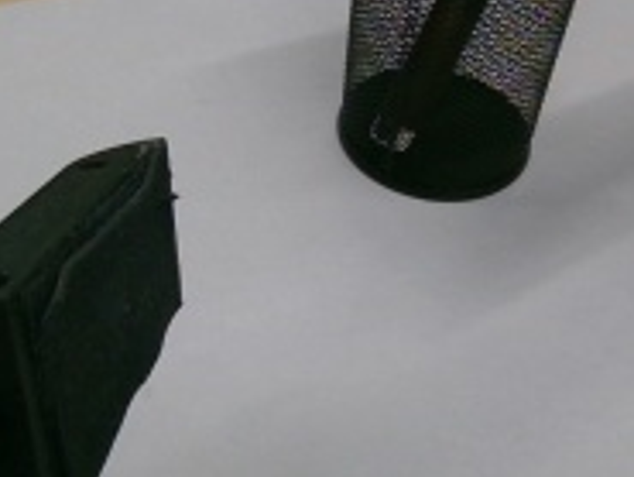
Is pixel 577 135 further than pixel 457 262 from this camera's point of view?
Yes

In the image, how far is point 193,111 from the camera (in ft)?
1.043

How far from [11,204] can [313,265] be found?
0.110 meters

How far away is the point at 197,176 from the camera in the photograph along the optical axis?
29.1cm

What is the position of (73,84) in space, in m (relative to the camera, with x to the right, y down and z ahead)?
(-0.102, -0.066, 0.325)

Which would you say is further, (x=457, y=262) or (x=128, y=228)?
(x=457, y=262)

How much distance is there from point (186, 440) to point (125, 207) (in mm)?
141

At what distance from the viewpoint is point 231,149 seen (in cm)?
30.2

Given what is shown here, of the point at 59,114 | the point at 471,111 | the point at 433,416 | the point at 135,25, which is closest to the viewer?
the point at 433,416

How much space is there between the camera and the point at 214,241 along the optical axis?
26.9cm

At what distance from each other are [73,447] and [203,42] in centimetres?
29.5

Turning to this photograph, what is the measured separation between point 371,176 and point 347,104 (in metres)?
0.030

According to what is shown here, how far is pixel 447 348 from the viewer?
242mm

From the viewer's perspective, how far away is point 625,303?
25.8 cm

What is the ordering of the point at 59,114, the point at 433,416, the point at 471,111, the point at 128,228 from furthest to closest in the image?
1. the point at 59,114
2. the point at 471,111
3. the point at 433,416
4. the point at 128,228

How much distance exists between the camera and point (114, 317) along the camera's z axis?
8.9 cm

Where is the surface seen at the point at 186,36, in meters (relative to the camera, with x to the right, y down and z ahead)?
(-0.061, -0.096, 0.356)

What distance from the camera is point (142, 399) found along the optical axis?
0.227m

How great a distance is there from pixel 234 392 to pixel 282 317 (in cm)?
3.1

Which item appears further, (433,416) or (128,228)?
(433,416)

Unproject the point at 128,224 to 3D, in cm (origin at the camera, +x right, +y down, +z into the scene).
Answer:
(-2.2, -0.2, 9.2)

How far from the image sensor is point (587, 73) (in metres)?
0.352
